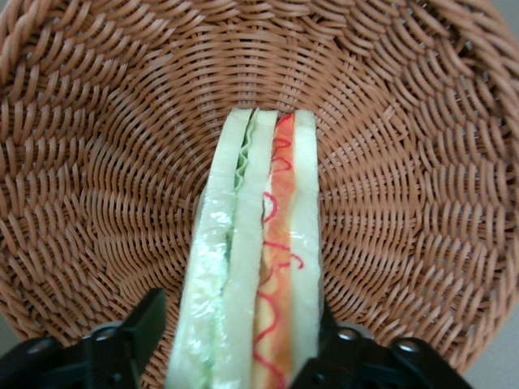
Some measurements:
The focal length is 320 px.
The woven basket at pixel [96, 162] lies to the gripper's left.
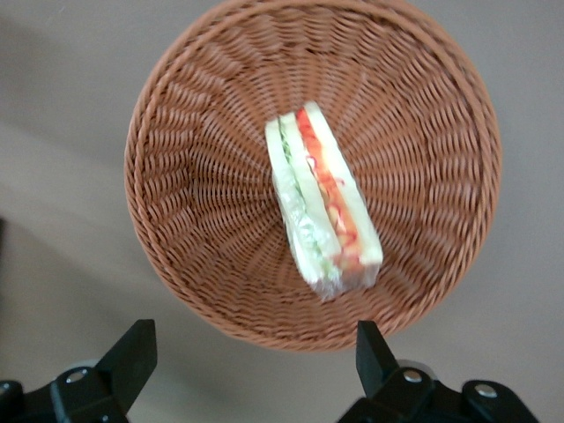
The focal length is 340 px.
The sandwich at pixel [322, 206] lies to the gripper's right.
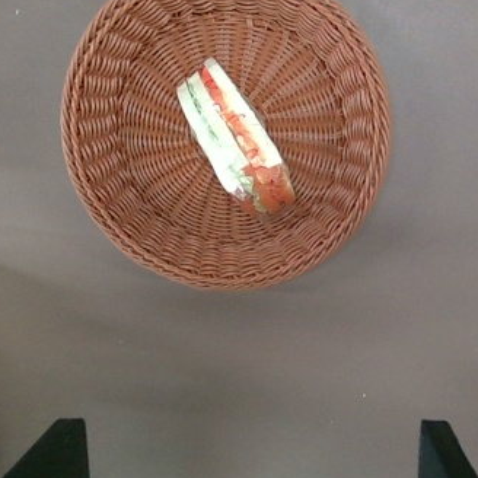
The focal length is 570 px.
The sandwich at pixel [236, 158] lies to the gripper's left.
